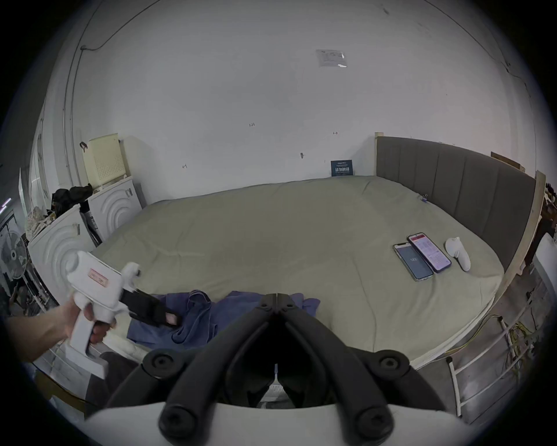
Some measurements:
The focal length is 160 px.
- What is the range offset of pixel [379, 135] behind pixel [380, 311]? Report lengths in m. Leave out the unit.
= 0.714
- Determine whether pixel [144, 141] is located at a distance greater than 0.4 m from the camera.
= Yes.
- what depth is pixel [300, 148] at
Report lengths in m. Leave out the unit.
= 1.147
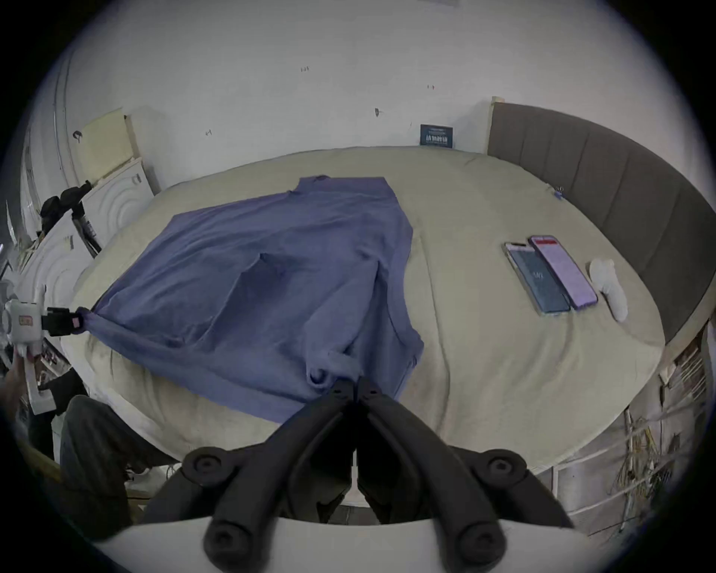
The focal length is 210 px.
- What is the range offset of pixel [480, 205] behind pixel [464, 255]? Report lengths in m. Leave out the unit.
= 0.098
- Determine whether pixel [420, 127] is located at a distance greater than 0.6 m from the camera.
= Yes.
- what depth is pixel [426, 160] at
Report lengths in m. Leave out the unit.
= 0.626
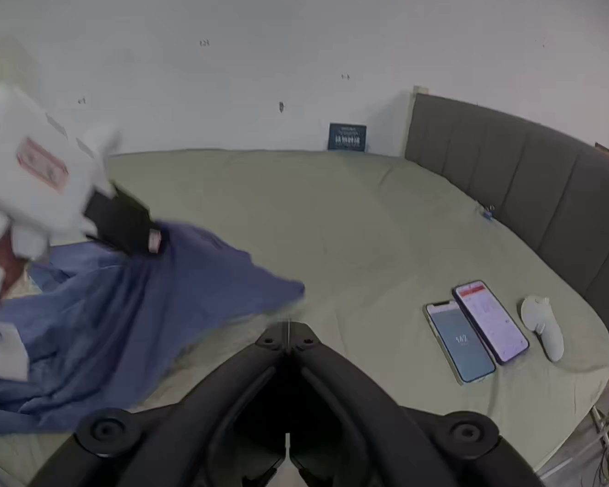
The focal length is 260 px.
- What is the range offset of pixel [447, 139] behind pixel [516, 213]? Report lengths in m. Leave out the unit.
= 0.268
- Determine whether pixel [82, 97] is located at a distance greater than 0.37 m from the camera.
= Yes.
- what depth is pixel [475, 272] at
Report lengths in m. Leave out the unit.
= 0.441
